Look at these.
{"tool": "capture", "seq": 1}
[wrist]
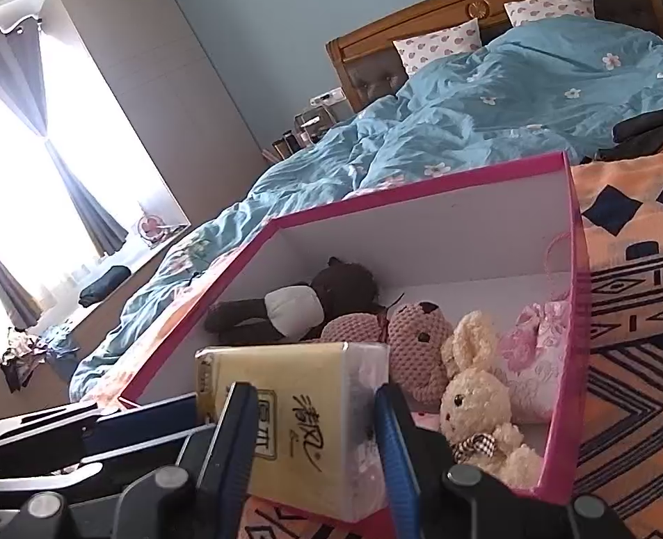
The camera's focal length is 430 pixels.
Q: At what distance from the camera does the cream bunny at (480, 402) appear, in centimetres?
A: 20.2
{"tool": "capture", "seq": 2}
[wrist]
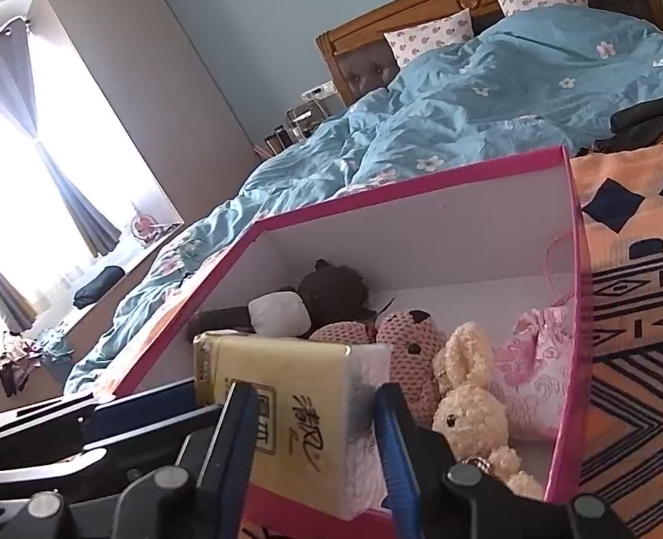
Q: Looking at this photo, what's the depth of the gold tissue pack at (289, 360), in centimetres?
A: 12.6
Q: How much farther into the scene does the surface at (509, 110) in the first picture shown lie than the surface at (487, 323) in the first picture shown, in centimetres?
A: 88.0
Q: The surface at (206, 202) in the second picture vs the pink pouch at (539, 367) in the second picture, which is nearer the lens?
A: pink pouch at (539, 367) in the second picture
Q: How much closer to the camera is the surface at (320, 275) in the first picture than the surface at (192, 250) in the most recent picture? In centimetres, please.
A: 84.2
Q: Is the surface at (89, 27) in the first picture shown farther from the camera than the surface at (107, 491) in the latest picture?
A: Yes.
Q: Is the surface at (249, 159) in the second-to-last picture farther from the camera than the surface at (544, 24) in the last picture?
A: Yes.
